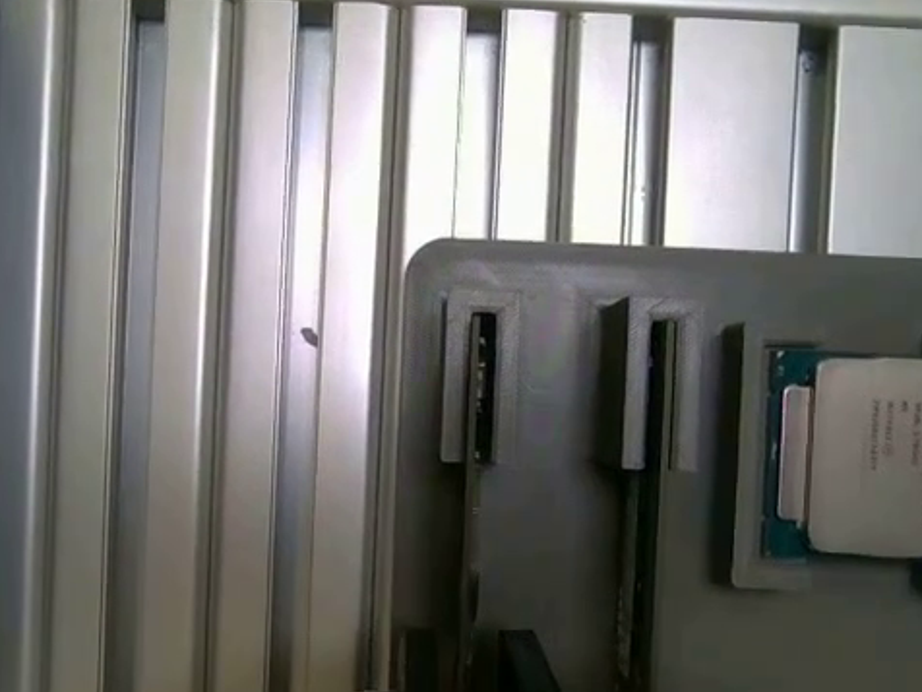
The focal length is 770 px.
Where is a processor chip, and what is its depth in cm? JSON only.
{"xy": [899, 423], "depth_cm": 16.0}
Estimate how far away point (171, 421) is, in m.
0.18
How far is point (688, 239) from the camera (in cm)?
18.1
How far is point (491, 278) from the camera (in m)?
0.17
